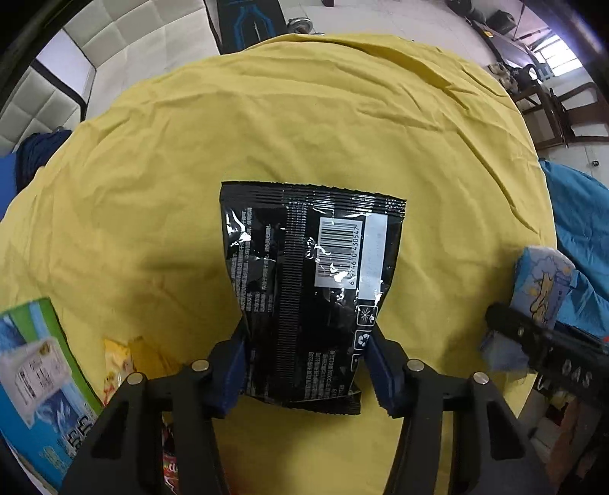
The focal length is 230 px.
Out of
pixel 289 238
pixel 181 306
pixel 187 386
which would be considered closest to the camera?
pixel 187 386

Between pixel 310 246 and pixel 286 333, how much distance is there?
37 millimetres

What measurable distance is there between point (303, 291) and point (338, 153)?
0.221ft

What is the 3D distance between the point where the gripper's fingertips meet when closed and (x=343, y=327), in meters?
0.042

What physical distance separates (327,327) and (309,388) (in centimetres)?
3.3

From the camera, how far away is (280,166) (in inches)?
4.10

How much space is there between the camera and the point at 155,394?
2.36 inches

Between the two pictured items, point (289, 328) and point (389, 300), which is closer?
point (289, 328)

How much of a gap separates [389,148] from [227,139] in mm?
82

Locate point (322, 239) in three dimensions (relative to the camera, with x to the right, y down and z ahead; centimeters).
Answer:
(0.6, -0.7, 8.7)

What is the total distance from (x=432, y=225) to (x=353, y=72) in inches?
3.96

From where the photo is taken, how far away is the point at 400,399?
0.063 metres

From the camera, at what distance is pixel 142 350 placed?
4.01 inches

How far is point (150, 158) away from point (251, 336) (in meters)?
0.105

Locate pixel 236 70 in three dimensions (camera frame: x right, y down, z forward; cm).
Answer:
(-4.0, -10.8, 9.8)

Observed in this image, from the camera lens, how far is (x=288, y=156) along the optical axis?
4.07 inches

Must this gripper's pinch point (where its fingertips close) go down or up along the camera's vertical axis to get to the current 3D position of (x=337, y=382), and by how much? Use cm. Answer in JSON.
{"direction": "down", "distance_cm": 2.2}

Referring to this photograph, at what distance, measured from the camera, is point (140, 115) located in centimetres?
9.2

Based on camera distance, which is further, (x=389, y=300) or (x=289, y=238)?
(x=389, y=300)

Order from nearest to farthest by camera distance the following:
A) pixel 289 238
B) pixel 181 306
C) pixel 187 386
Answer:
1. pixel 187 386
2. pixel 289 238
3. pixel 181 306

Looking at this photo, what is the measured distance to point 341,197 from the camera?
85 millimetres

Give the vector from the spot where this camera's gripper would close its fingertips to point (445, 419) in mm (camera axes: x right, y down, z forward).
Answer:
(118, 101, 4)

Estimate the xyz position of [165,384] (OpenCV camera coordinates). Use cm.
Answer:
(-5.2, 4.7, 6.6)

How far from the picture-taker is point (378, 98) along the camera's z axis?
0.343ft

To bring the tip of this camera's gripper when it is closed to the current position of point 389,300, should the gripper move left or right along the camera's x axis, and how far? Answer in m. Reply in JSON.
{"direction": "right", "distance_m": 0.045}

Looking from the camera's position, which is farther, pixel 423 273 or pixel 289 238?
pixel 423 273

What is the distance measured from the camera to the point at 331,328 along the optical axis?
92 millimetres
